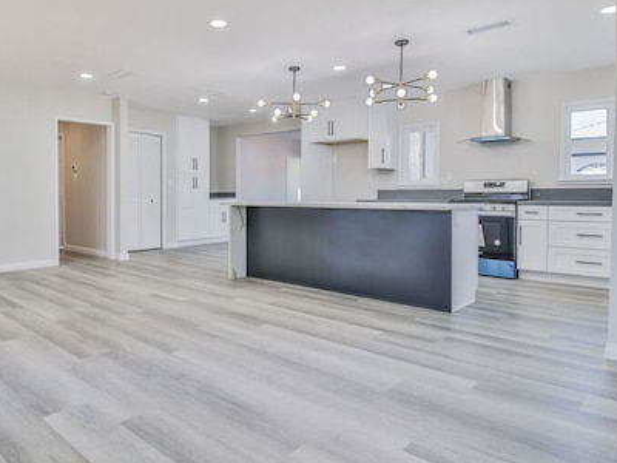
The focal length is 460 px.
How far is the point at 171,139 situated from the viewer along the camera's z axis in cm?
809

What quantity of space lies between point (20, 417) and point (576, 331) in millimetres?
3748

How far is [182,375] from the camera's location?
253 centimetres

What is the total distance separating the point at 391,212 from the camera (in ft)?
14.2

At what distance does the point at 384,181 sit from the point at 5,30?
215 inches

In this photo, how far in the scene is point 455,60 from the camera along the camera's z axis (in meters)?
5.28

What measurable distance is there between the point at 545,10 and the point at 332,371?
336 centimetres

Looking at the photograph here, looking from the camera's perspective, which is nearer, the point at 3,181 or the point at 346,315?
the point at 346,315

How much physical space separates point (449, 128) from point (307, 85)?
7.03 feet

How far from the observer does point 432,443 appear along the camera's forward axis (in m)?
2.00

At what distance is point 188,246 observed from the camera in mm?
8513

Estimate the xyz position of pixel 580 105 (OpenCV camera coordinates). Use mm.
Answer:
(3213, -1525, 5953)

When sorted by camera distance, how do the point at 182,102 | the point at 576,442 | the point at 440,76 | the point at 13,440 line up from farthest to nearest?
1. the point at 182,102
2. the point at 440,76
3. the point at 576,442
4. the point at 13,440

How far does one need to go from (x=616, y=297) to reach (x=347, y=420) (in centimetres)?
206

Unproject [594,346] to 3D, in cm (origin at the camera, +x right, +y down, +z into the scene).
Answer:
(188, 76, 339)

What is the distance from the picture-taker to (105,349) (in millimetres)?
2870

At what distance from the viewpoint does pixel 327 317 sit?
385 centimetres

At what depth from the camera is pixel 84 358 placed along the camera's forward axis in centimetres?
269

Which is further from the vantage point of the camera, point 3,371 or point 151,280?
point 151,280

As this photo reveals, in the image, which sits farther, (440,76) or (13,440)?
(440,76)

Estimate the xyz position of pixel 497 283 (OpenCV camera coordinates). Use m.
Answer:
(2.13, 0.59, 5.67)

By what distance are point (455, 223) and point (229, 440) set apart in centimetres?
281

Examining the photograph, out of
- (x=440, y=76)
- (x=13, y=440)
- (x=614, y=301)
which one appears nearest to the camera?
(x=13, y=440)
